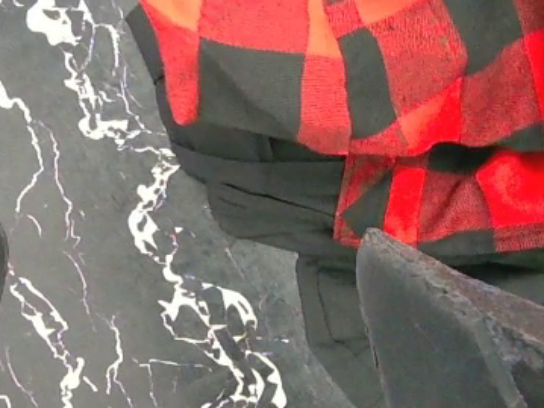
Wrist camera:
| depth at the spot at (340, 263) | 0.361 meters |
| camera depth of the spot at (131, 15) | 0.351 meters |
| deeper object, the spot at (329, 176) vs the spot at (270, 78) | The spot at (329, 176) |
| closer to camera (the spot at (268, 11) vs the spot at (409, 255)) | The spot at (409, 255) |
| the spot at (353, 226) depth | 0.316 meters |
| direct distance the spot at (340, 263)–the spot at (329, 176) | 0.071 meters |
